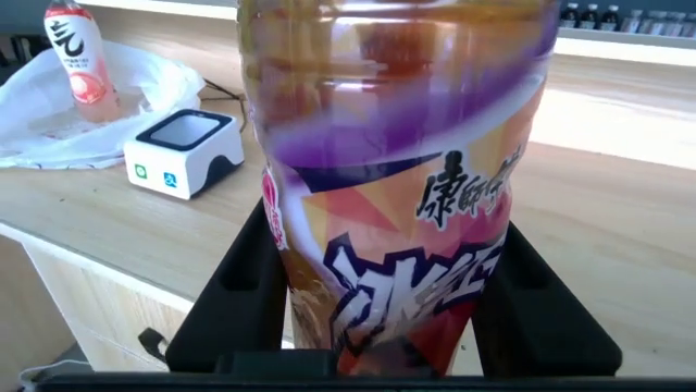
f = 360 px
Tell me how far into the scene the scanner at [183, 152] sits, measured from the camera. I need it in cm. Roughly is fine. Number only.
39

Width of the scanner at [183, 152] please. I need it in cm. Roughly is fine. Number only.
14

